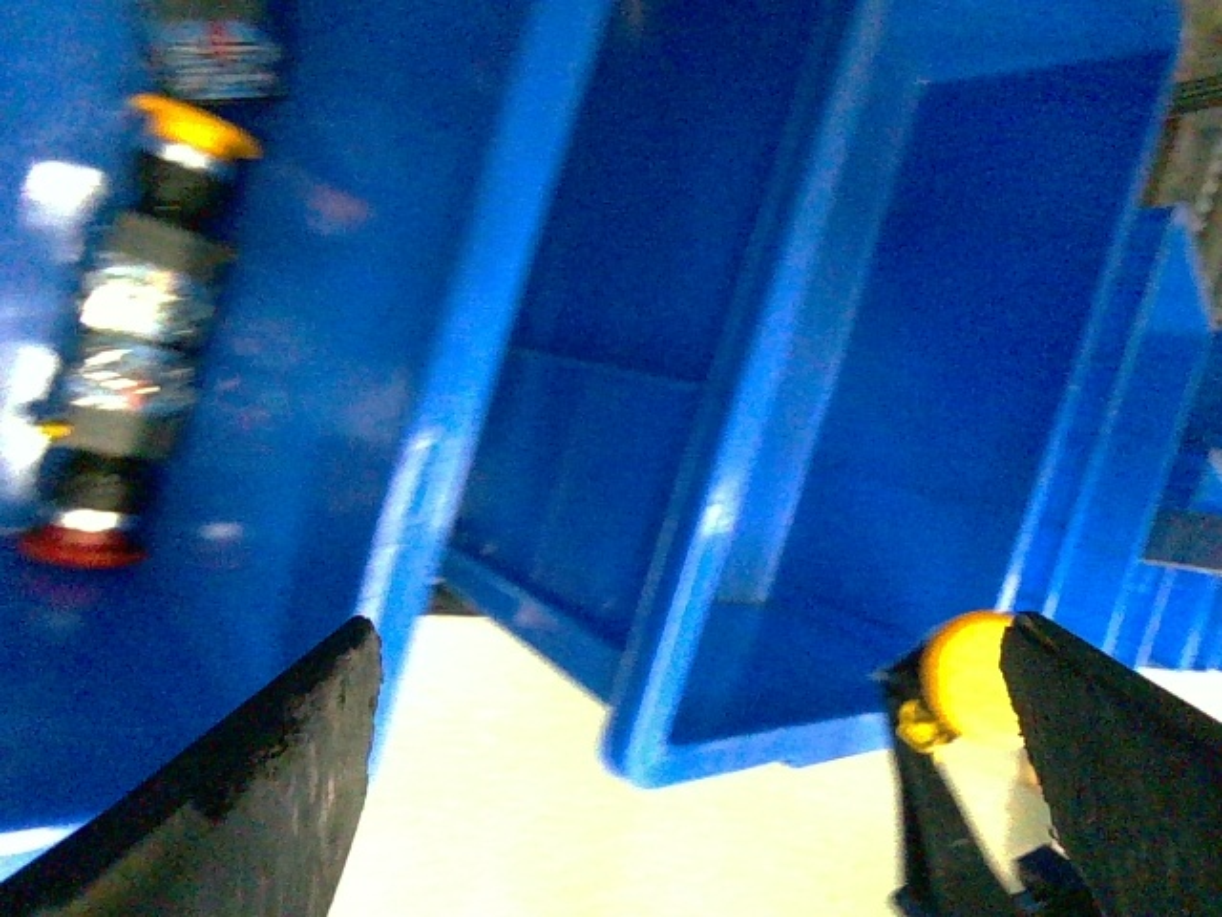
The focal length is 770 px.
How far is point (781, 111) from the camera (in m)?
0.260
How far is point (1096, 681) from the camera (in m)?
0.085
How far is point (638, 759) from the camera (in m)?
0.261
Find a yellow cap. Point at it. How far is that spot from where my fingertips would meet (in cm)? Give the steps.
Where the fingertips would meet: pixel (676, 630), depth ≈ 10.2 cm
Yellow cap: pixel (176, 123), depth ≈ 24.5 cm
Forward = object depth - fingertip depth = 24.5 - 10.2 = 14.3 cm
Right of the fingertips ≈ -14.9 cm
Down from the fingertips ≈ -13.4 cm
Total distance = √(forward² + right² + down²) = √(14.3² + (-14.9)² + (-13.4)²) = 24.6 cm
